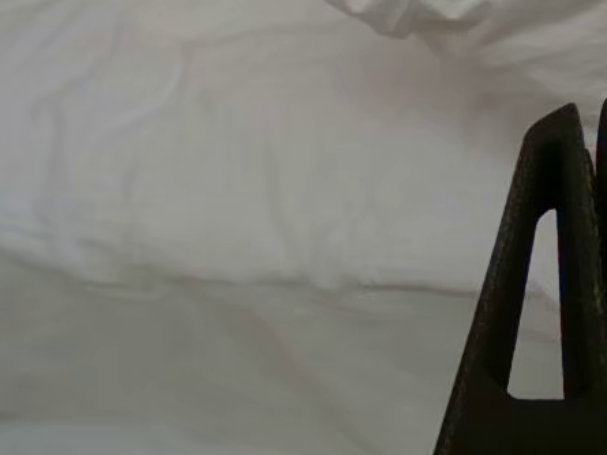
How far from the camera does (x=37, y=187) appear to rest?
1.831ft

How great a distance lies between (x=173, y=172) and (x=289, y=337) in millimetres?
114

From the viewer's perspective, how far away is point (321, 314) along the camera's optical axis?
50.6 cm

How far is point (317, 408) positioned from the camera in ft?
1.868

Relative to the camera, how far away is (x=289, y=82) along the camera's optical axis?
54.7 centimetres

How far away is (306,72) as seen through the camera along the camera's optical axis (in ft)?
1.801

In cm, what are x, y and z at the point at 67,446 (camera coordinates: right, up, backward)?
(-16.0, -15.3, -69.6)

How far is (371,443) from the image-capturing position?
1.878 feet

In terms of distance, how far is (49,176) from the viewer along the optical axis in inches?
21.94

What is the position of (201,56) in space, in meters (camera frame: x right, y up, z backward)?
(-0.061, 0.108, -0.584)

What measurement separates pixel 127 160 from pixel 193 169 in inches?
1.62

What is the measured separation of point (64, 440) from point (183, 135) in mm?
271

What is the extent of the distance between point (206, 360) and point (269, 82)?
0.565ft

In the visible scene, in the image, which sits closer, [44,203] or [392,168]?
[392,168]

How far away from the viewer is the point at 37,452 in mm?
706

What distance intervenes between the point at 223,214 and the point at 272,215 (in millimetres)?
28

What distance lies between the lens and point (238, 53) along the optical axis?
1.896 ft

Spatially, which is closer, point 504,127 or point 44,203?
point 504,127

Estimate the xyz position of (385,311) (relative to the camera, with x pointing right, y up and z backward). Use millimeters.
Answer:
(45, -46, -492)

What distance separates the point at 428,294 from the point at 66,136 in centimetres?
23.8
